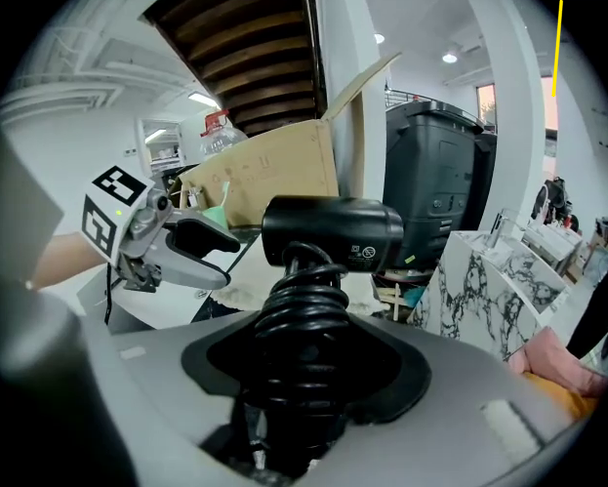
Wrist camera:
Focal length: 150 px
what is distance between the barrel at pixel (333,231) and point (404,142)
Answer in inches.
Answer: Around 31.0 inches
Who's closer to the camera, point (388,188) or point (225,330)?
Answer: Point (225,330)
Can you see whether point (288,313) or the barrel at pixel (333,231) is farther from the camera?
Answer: The barrel at pixel (333,231)
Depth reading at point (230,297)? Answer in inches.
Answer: Around 8.4 inches
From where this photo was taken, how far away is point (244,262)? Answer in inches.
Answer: Around 11.7 inches
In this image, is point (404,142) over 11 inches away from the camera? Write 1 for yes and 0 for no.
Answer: 1
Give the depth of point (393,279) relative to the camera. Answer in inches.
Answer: Around 32.3 inches
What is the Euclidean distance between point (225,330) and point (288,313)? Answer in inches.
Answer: Around 1.5 inches
